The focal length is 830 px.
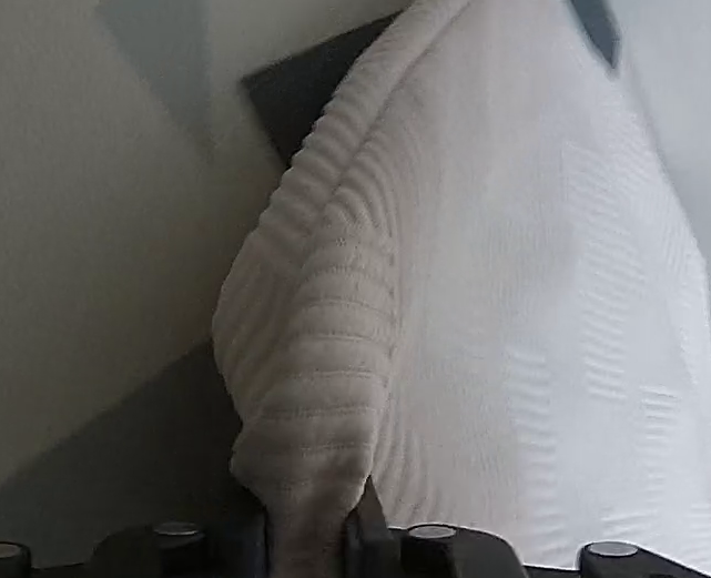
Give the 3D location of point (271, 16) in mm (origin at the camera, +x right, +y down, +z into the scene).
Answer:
(-23, -76, 222)

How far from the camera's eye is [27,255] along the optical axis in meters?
0.15

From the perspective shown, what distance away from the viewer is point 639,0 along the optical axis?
508 mm

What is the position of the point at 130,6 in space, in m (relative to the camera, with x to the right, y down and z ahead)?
(-0.051, -0.065, 0.178)

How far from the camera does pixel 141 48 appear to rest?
180mm

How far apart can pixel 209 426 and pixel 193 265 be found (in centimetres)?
3.6

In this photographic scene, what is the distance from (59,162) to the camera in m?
0.16

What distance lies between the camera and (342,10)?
0.25 m

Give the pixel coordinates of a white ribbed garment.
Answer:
[477, 273]

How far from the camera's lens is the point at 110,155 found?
0.17 meters

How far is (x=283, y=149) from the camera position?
21.8 cm

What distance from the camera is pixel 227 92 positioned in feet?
0.67
